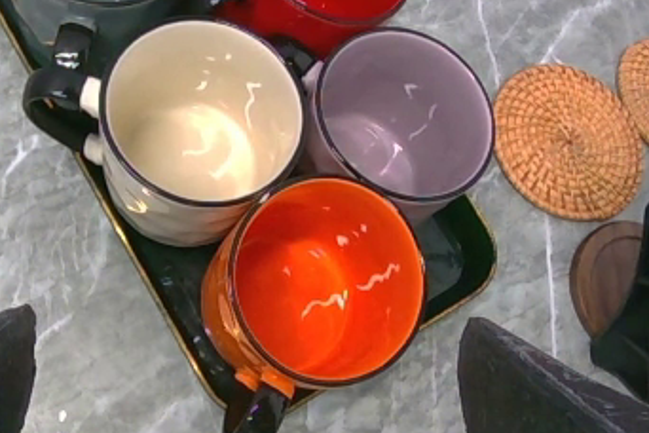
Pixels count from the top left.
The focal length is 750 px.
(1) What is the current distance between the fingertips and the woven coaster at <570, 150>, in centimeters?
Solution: 37.7 cm
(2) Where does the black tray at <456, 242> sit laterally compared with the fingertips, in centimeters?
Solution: Right: 10.7 cm
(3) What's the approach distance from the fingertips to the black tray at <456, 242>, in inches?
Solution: 7.5 in
